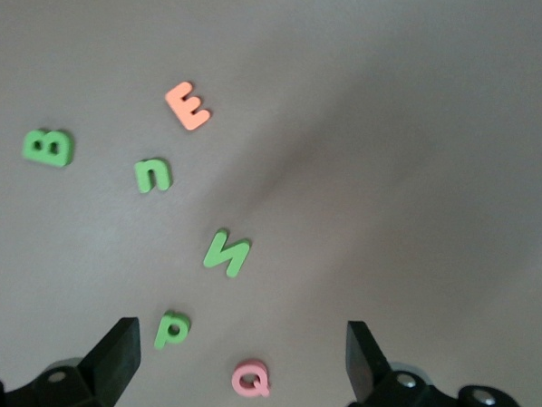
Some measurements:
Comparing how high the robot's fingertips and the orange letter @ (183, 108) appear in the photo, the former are lower.
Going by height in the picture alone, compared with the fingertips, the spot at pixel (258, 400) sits lower.
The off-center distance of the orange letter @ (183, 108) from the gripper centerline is 50 mm to the left.
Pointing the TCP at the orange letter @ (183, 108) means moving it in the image up.
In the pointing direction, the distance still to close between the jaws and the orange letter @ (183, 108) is 104 mm.
